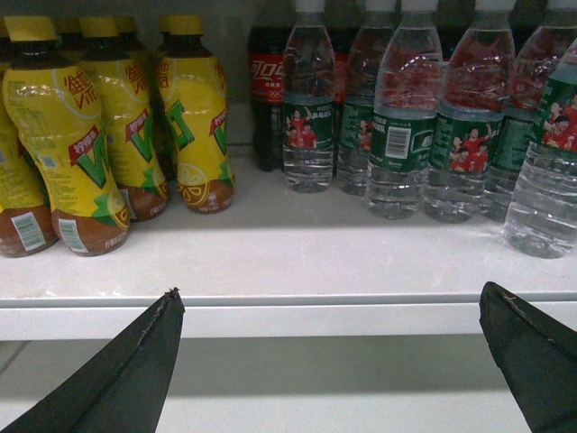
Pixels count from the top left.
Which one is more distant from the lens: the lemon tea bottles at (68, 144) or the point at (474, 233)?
The point at (474, 233)
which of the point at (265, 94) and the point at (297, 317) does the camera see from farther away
The point at (265, 94)
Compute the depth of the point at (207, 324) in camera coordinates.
Approx. 303 mm
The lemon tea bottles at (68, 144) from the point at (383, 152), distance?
Approx. 290 mm
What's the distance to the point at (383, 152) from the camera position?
Approx. 376 mm
